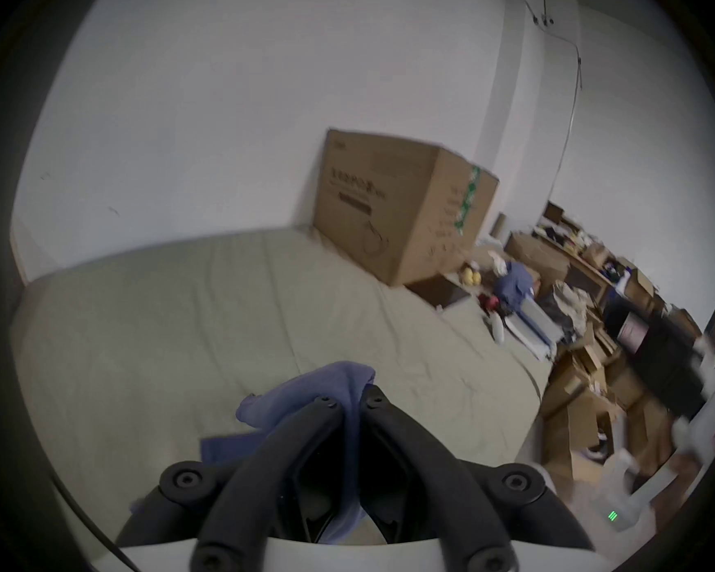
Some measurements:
[request] From the camera, how far is the spot at <507, 314>?
[reply] 706mm
[request] the spot at <384, 363> further than 950mm from cam
[reply] no
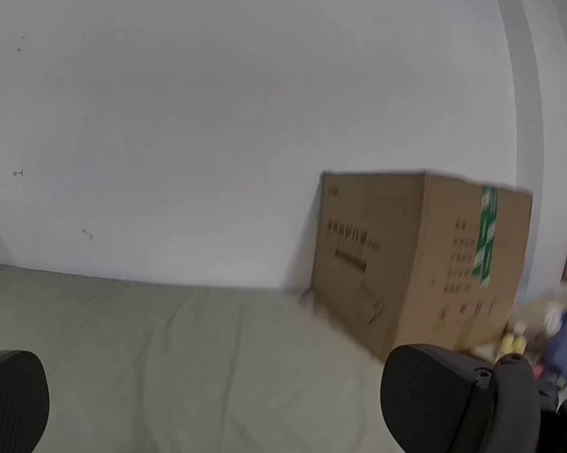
[request] From the camera, how far is the spot at <180, 105>?
[reply] 1010mm
[request] the spot at <149, 125> further than 700mm from cam
[reply] yes
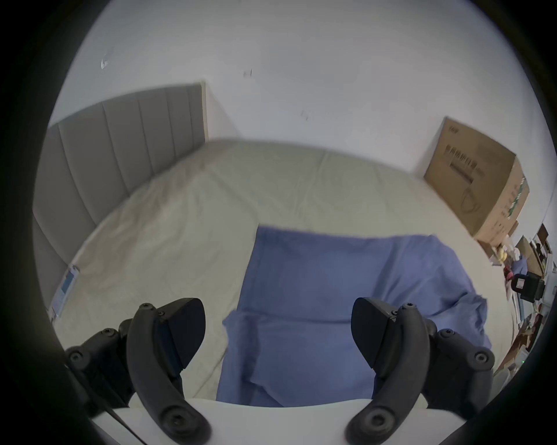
[request] From the camera, how far is the spot at <227, 92>?
[reply] 701mm
[request] the spot at <287, 110> further than 400mm from cam
[reply] yes
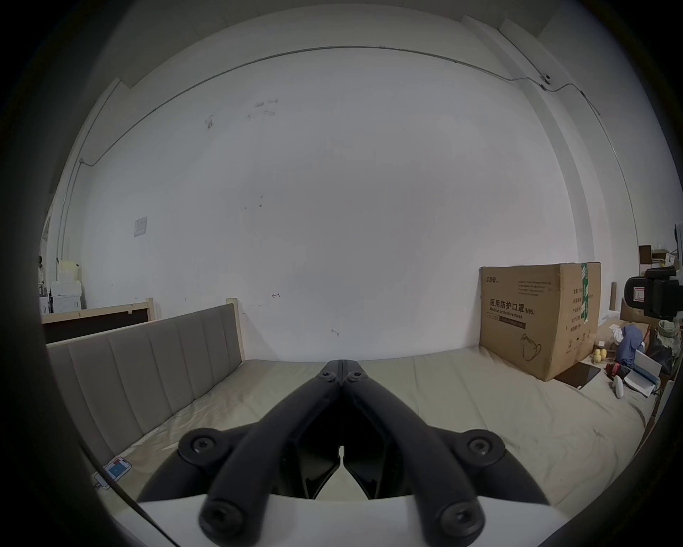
[request] From the camera, how far is the spot at <389, 362>?
[reply] 996mm
[request] the spot at <189, 257> further than 600mm from cam
[reply] yes
